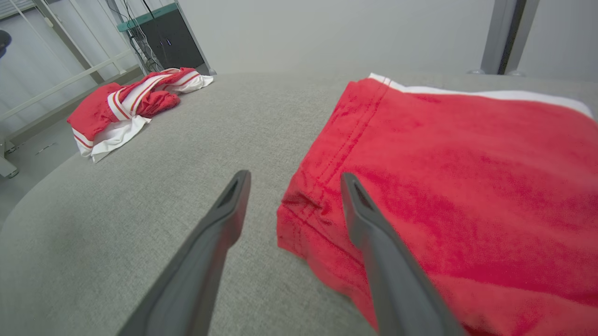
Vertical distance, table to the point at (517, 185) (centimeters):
3.4
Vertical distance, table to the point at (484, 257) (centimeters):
3.1
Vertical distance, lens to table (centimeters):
13.2
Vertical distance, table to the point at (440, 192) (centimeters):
3.6
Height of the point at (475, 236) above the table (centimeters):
3.3
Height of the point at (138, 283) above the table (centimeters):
0.0
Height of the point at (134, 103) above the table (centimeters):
2.8
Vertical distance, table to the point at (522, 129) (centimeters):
3.2
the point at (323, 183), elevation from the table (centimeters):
4.5
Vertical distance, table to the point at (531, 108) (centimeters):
3.3
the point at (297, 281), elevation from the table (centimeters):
0.0
